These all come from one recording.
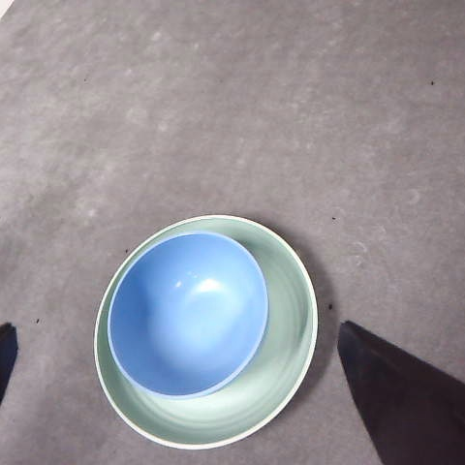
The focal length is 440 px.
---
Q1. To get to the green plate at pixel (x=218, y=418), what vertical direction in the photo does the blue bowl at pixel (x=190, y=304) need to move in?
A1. Down

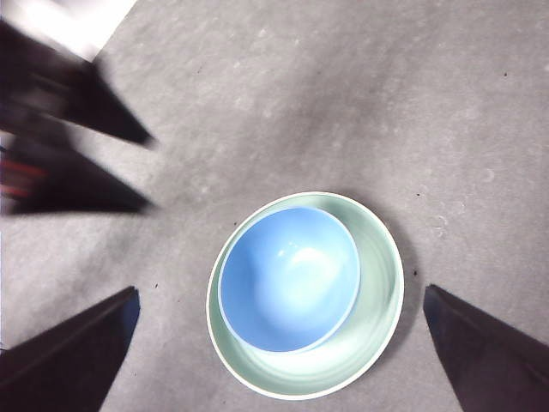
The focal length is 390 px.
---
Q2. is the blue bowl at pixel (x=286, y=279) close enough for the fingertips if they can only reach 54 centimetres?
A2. Yes

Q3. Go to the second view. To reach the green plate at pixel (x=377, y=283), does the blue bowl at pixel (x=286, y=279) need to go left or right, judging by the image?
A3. Right

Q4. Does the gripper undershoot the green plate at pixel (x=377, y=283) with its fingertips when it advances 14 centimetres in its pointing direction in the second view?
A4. Yes

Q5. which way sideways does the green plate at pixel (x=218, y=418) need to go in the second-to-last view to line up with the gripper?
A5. Left

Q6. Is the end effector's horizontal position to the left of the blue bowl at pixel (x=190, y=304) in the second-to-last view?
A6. Yes

